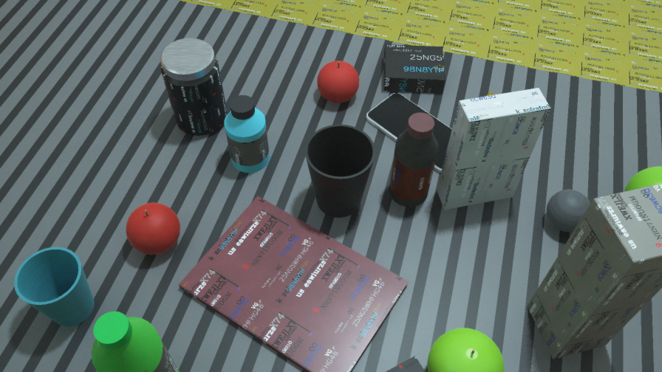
The distance from the camera to the book @ (295, 288) is 71.8 cm.
In this image, the depth of the bottle @ (414, 162) is roughly 72.4 cm.
From the cup @ (339, 160) to the bottle @ (414, 162) it is 11.0 cm.
Point (469, 193) and point (486, 370) differ in depth, and the closer of them is point (486, 370).
Point (611, 18) lies at a distance from point (33, 125) of about 210.8 cm.
The distance of the book @ (295, 288) from point (469, 193) is about 25.1 cm.
Of point (33, 125) and point (611, 18), the lower depth value goes to point (33, 125).
